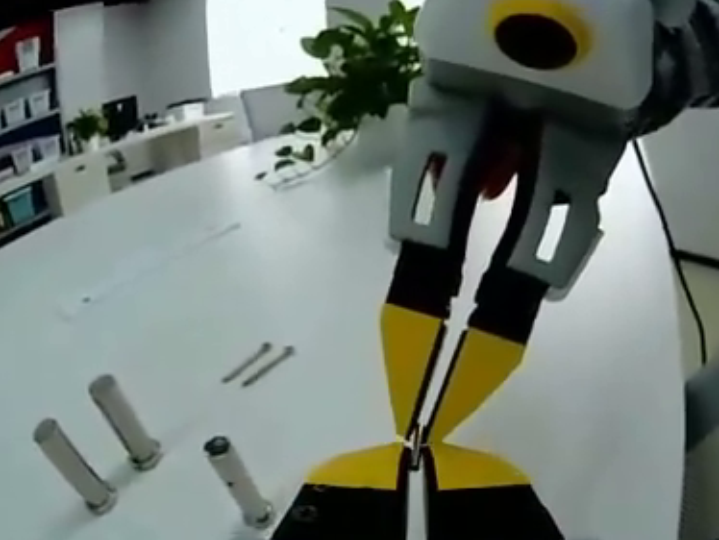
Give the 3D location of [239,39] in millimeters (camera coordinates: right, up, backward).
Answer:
(-1263, 2284, -3497)

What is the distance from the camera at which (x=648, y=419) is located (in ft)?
0.668

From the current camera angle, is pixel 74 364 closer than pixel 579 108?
No

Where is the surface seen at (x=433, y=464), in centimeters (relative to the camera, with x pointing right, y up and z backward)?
(1.8, -5.0, -9.5)

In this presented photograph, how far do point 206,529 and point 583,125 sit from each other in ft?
0.852

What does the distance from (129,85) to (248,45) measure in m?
2.301

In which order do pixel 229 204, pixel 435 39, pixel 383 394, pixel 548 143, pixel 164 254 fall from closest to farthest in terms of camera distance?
pixel 435 39, pixel 548 143, pixel 383 394, pixel 164 254, pixel 229 204

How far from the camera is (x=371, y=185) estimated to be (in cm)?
71.9

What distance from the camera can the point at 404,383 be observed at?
0.136m

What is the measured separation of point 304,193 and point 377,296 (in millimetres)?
384

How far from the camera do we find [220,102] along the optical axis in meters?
3.822

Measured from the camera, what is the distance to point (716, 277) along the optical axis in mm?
1511

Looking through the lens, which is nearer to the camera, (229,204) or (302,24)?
(229,204)

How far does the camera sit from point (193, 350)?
32.7 centimetres

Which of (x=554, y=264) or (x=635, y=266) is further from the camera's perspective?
(x=635, y=266)

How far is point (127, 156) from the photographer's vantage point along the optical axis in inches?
145.89

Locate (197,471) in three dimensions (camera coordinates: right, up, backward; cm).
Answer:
(-10.3, -12.3, -21.5)

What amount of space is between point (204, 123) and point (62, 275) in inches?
115.31

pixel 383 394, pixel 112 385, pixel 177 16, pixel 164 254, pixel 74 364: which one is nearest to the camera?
pixel 112 385

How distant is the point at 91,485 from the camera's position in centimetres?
17.8

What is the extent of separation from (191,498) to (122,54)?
19.400ft

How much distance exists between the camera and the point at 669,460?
172mm

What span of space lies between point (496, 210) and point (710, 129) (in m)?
1.888
